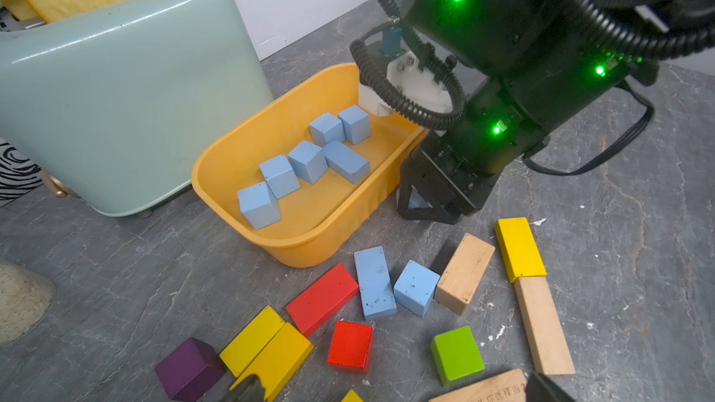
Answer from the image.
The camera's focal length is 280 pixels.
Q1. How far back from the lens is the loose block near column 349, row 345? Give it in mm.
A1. 213 mm from the camera.

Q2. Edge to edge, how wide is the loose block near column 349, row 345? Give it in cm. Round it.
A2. I'd estimate 3 cm.

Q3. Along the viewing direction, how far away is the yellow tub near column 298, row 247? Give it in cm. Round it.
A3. That's 23 cm.

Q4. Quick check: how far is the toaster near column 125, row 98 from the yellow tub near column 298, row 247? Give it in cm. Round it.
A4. approx 20 cm

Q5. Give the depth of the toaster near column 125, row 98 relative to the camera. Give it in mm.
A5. I'd say 245 mm.

